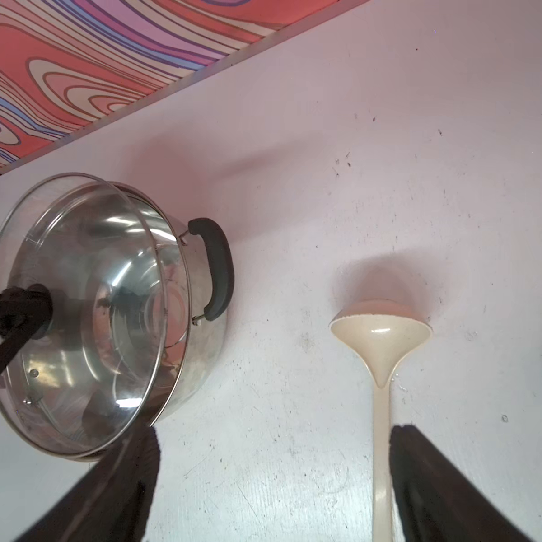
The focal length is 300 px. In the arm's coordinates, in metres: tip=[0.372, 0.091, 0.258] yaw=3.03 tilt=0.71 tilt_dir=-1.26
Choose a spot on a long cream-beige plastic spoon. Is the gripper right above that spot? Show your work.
Long cream-beige plastic spoon: at (380, 328)
Spot straight below the gripper: (356, 361)
Gap right in the image ≈ 0.026 m
Gap up in the image ≈ 0.033 m
Image right, in the arm's axes = (cos(yaw), sin(yaw)) = (cos(3.03), sin(3.03)) = (-0.994, 0.111)
Image up, in the arm's axes = (-sin(yaw), cos(yaw)) = (-0.111, -0.994)
Move = gap right × image right + gap up × image up = 0.026 × (-0.994, 0.111) + 0.033 × (-0.111, -0.994) = (-0.030, -0.030) m
Goal = tip + move = (0.372, 0.091) + (-0.030, -0.030) = (0.342, 0.061) m
Length of the move = √((-0.030)² + (-0.030)²) = 0.042 m
Lined up (within 0.02 m)? 0.042 ≥ 0.02, so no
